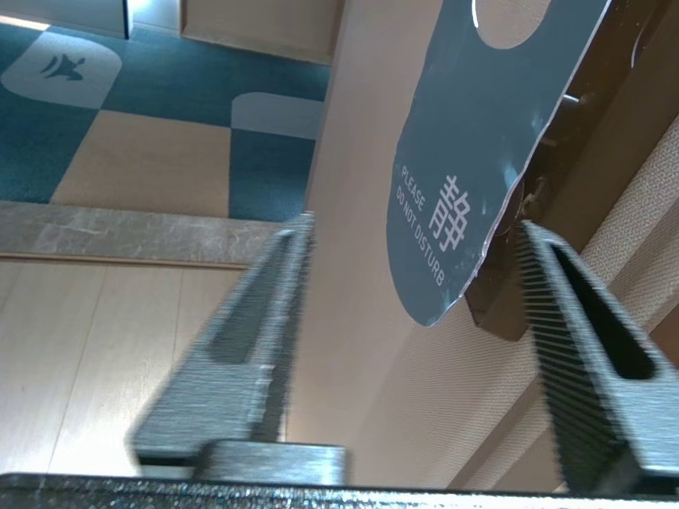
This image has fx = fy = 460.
distance camera to pixel [235, 61]: 110.9 inches
pixel [640, 44] / pixel [277, 208] distance: 63.6 inches
pixel [407, 150] / pixel [535, 104] distance: 3.4 inches
